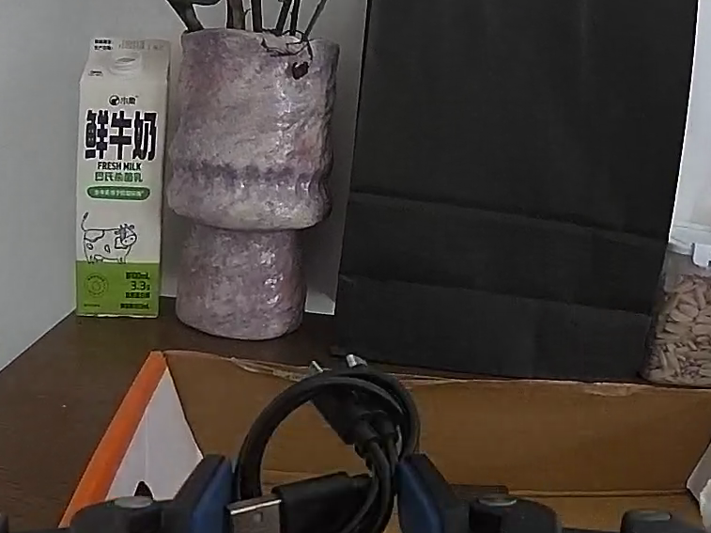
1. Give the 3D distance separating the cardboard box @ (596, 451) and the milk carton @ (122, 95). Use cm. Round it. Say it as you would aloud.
Forty-three centimetres.
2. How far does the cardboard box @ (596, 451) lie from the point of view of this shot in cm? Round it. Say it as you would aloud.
Thirty-seven centimetres.
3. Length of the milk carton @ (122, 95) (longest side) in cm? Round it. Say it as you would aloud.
Twenty-three centimetres.
